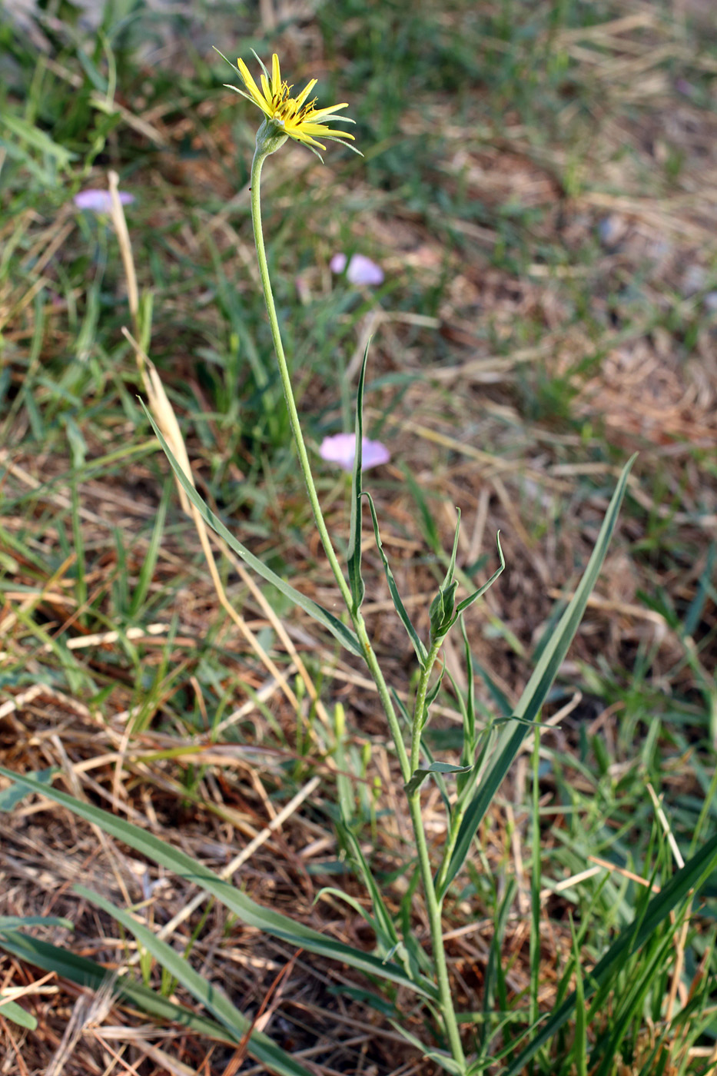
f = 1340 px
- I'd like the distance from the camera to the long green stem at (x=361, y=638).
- 357 millimeters
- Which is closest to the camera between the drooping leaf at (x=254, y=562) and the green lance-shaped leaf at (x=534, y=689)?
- the drooping leaf
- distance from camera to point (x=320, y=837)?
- 520 millimeters
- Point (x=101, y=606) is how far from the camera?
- 576 millimeters
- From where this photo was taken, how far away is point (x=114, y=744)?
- 513 millimeters
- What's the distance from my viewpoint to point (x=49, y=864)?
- 483 millimeters
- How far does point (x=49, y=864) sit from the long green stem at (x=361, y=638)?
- 192 millimeters
